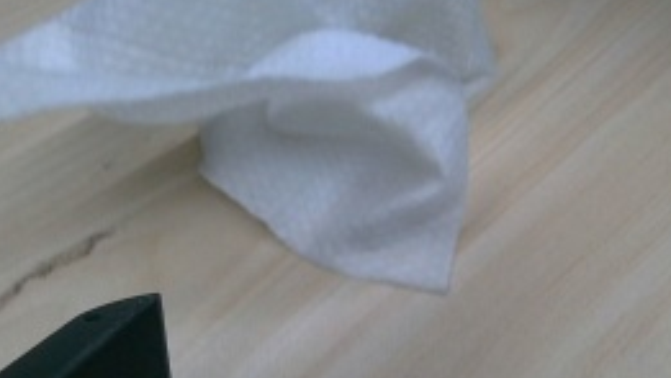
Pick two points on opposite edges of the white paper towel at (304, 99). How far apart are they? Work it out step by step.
Physical span ≈ 11.3 cm
Edges: (12, 41), (466, 132)
Span in the image = √((466 − 12)² + (132 − 41)²) = 463 px
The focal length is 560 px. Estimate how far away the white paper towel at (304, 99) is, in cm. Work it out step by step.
Distance from the camera = focal length × physical span / span in the image = 560 × 11.3 / 463 = 13.7 cm
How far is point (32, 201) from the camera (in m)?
0.163
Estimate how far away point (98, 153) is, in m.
0.173
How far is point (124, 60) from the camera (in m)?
0.135
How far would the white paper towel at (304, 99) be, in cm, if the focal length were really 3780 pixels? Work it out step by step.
Distance from the camera = focal length × physical span / span in the image = 3780 × 11.3 / 463 = 92.3 cm
